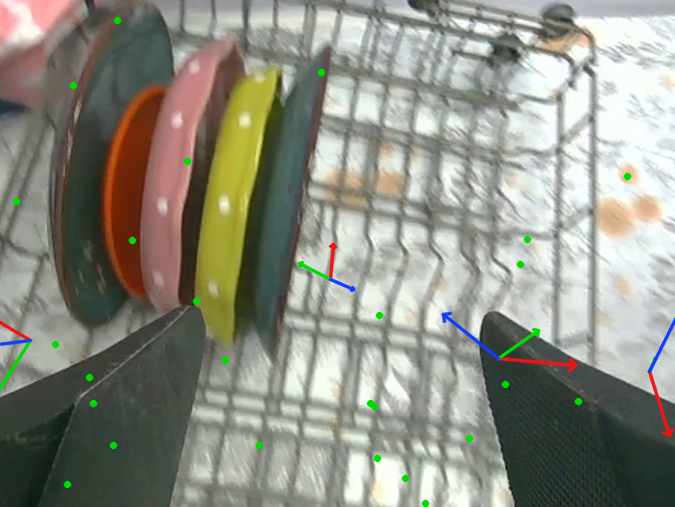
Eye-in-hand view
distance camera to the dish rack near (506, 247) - 541 millimetres
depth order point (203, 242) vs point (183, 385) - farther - point (203, 242)
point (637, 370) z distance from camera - 524 millimetres
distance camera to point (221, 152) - 324 millimetres
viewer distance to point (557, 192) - 561 millimetres
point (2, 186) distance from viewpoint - 486 millimetres
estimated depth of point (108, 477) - 95 millimetres
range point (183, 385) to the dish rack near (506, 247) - 448 millimetres
